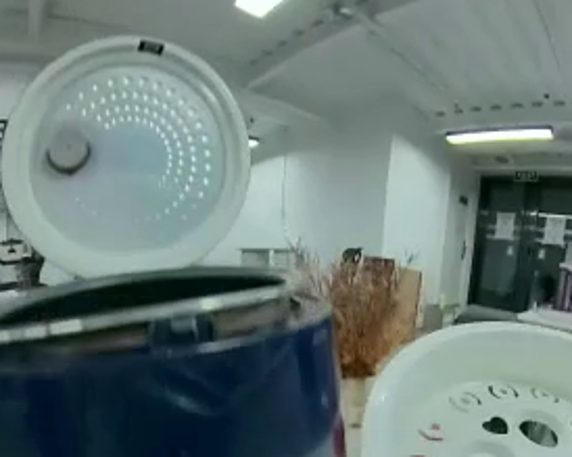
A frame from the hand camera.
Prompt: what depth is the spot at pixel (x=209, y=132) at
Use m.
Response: Roughly 0.418 m.

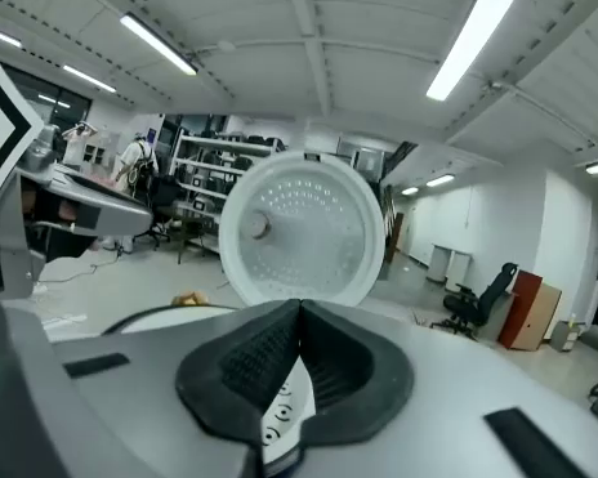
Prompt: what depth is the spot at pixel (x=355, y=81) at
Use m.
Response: Roughly 1.939 m.

